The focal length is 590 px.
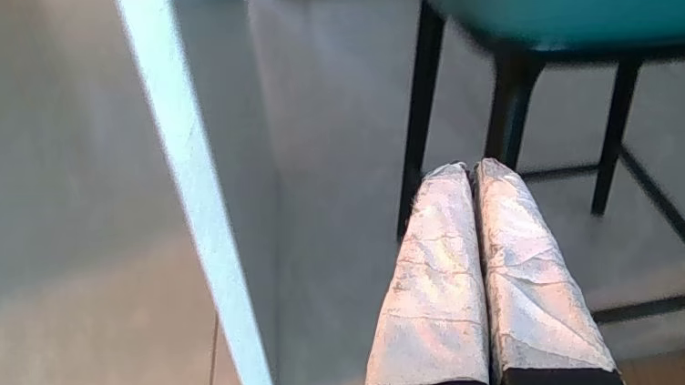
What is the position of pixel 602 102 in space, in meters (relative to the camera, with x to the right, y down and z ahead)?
(0.697, -0.243, 1.528)

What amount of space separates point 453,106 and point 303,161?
0.441 m

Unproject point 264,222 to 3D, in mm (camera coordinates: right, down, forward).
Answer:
(-125, 51, 1007)

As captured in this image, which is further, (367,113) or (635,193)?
(367,113)

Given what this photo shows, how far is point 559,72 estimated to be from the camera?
1.674 m

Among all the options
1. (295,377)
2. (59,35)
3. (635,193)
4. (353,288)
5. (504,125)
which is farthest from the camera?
(59,35)

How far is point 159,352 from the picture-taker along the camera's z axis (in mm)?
979

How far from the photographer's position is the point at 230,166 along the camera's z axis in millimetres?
736

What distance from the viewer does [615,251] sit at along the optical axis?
3.541 ft

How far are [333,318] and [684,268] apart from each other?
0.649 m

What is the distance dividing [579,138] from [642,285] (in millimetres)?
499

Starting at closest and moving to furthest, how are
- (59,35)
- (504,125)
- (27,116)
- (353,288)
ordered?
(504,125)
(353,288)
(27,116)
(59,35)

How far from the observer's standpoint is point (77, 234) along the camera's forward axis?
1.234 meters

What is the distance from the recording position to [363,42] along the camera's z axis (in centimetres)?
190.1

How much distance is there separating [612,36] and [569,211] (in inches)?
28.85

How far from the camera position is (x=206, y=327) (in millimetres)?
1014

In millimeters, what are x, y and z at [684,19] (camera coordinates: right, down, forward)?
(304, -155, 499)

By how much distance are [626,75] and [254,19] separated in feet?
4.709

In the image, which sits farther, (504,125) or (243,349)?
(243,349)

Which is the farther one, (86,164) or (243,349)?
(86,164)

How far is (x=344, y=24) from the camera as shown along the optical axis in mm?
2031

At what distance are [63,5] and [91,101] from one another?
2.726ft

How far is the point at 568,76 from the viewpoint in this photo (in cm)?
165.0
